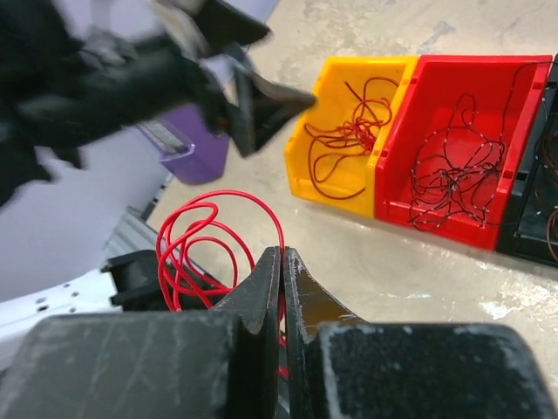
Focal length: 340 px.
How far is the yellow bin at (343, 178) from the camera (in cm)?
40.8
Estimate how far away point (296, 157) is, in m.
0.426
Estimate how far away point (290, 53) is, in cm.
60.0
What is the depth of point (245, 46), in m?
0.332
